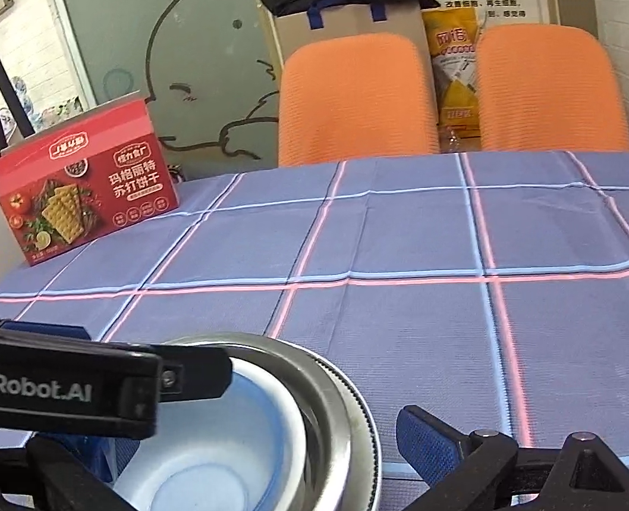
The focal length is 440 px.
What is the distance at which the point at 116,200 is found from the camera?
0.538 m

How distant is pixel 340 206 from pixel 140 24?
147.1cm

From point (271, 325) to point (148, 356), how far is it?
225mm

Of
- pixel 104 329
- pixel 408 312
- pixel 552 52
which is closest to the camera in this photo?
pixel 408 312

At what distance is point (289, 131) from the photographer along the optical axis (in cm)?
102.0

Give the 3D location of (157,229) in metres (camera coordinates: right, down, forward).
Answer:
(-0.193, -0.035, 0.526)

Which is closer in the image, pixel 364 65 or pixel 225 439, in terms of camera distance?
pixel 225 439

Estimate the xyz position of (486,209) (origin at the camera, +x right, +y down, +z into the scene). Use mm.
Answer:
(169, -48, 415)

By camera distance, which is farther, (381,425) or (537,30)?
(537,30)

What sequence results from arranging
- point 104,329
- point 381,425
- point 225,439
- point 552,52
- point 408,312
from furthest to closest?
1. point 552,52
2. point 104,329
3. point 408,312
4. point 381,425
5. point 225,439

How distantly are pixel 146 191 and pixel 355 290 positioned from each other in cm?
34.5

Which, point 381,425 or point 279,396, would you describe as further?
point 381,425

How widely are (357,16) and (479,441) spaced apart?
1.261 metres

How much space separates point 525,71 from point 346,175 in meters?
0.623

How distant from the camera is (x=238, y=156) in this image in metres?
1.685

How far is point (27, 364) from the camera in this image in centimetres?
7.9

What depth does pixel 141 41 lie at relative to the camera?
1.500 metres

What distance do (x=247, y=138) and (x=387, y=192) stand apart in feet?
4.124

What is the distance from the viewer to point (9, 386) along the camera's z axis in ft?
0.250

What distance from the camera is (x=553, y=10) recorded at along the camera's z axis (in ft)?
3.661

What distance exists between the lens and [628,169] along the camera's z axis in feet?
1.461

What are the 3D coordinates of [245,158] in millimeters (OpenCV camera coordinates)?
(-260, -378, 1683)

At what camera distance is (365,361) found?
0.272 m
